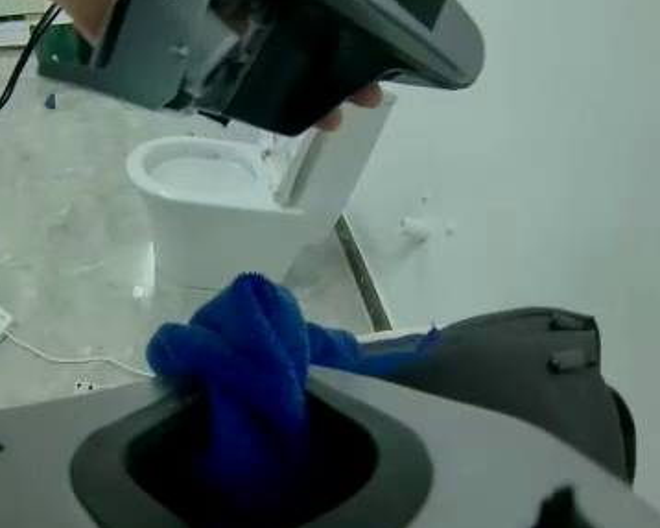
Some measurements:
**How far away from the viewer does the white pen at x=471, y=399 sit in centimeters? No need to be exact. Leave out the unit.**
no white pen in this image

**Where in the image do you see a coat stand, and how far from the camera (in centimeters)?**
not in the image

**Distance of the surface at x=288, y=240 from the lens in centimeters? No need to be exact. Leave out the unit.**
81

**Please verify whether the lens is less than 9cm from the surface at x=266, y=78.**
no

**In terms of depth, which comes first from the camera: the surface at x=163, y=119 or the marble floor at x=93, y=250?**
marble floor at x=93, y=250

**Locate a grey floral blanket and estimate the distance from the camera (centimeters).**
not in this picture

